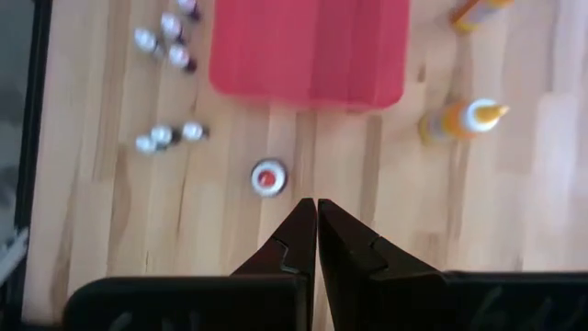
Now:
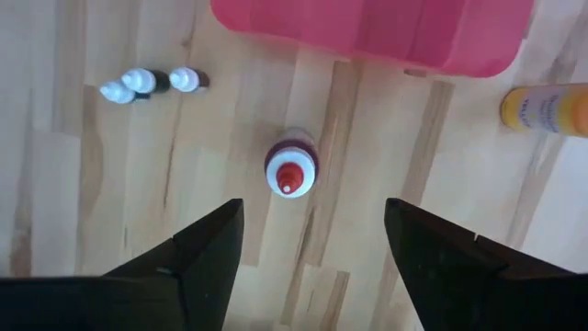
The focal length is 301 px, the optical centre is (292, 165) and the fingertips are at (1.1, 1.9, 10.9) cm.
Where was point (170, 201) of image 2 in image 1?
[182, 226]
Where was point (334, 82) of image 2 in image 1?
[298, 126]
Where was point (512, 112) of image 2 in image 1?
[424, 131]
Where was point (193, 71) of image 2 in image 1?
[198, 124]
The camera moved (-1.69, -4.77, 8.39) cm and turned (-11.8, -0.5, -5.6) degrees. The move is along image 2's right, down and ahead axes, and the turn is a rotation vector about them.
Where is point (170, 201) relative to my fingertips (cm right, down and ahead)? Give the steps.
In image 1: (182, 226)
Lens distortion: small
Corrected for the turn = (182, 226) rotated by (11.8, 0.5, 5.6) degrees = (184, 153)
Parallax in y = 153 − 201 = -48 px
Pixels from centre = 153 − 165 = -12 px
Depth = (focal length × move down − pixels from centre × move ahead) / parallax = (301 × (-4.77) − (-12) × 8.39) / (-48) = (-1435.77 − (-100.68)) / (-48) = -1335.09 / (-48) = 27.8 cm
Right of the camera = (x − centre x) × depth / focal length = (170 − 292) × 27.8 / 301 = -11.3 cm
Down from the camera = (y − centre y) × depth / focal length = (201 − 165) × 27.8 / 301 = 3.3 cm
Offset = (right, down, depth) − fingertips = (-11.3, 3.3, 27.8) − (1.1, 1.9, 10.9) = (-12.4, 1.4, 16.9) cm
Between the fingers? no
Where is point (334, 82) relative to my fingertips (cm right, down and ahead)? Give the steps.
In image 1: (298, 126)
Lens distortion: small
Corrected for the turn = (298, 126) rotated by (11.8, 0.5, 5.6) degrees = (308, 61)
Parallax in x = 308 − 334 = -26 px
Pixels from centre = 308 − 292 = 16 px
Depth = (focal length × move right − pixels from centre × move ahead) / parallax = (301 × (-1.69) − 16 × 8.39) / (-26) = (-508.69 − 134.24) / (-26) = -642.93 / (-26) = 24.7 cm
Right of the camera = (x − centre x) × depth / focal length = (334 − 292) × 24.7 / 301 = 3.4 cm
Down from the camera = (y − centre y) × depth / focal length = (82 − 165) × 24.7 / 301 = -6.8 cm
Offset = (right, down, depth) − fingertips = (3.4, -6.8, 24.7) − (1.1, 1.9, 10.9) = (2.3, -8.7, 13.8) cm
Between the fingers? no
